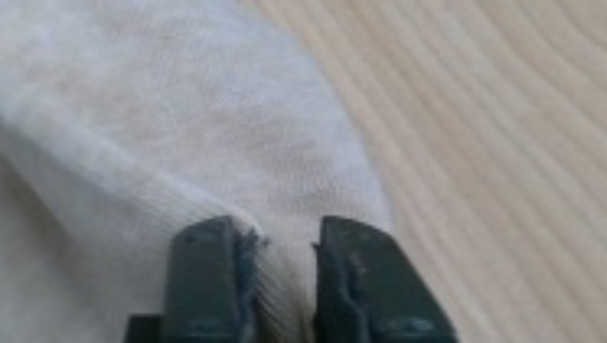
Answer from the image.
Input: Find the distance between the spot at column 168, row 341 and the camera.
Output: approximately 7 cm
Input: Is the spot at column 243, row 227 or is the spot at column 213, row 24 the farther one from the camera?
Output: the spot at column 213, row 24
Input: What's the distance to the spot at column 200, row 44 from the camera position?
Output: approximately 13 cm
